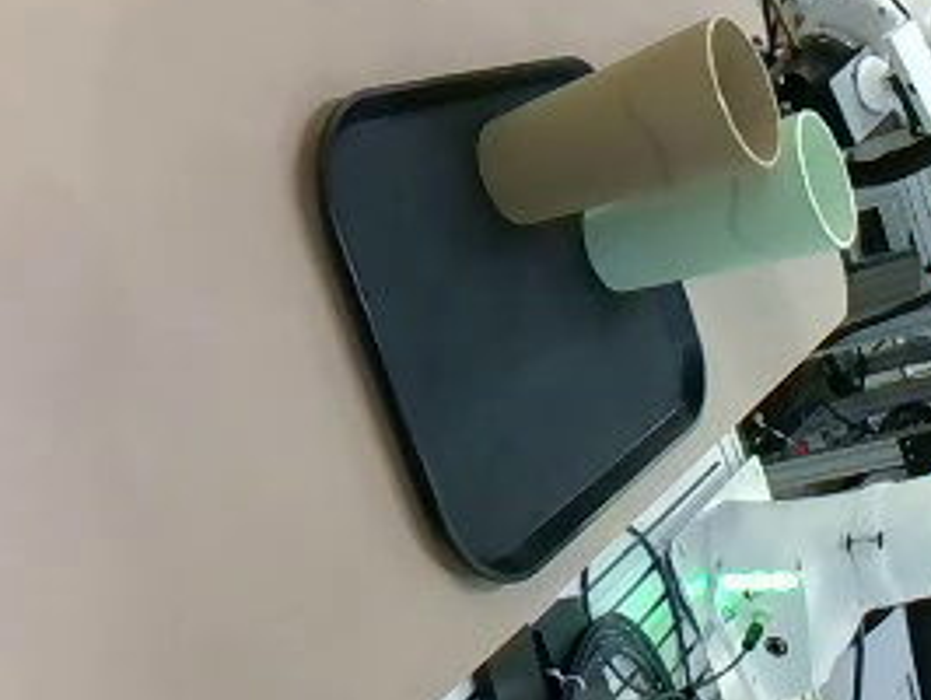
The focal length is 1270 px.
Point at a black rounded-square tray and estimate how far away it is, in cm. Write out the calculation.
Pixel: (540, 386)
Edges: (436, 81), (594, 511)
Size in pixels = sqrt((594 - 436)^2 + (511 - 81)^2) = 458 px
Physical size ≈ 26.4 cm
Depth = focal length * physical size / size in pixels = 1270 * 26.4 / 458 = 73.2 cm
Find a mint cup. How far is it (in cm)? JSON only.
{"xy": [789, 211], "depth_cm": 72.7}
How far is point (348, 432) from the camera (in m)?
0.582
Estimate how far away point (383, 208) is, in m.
0.640
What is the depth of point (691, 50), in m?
0.638
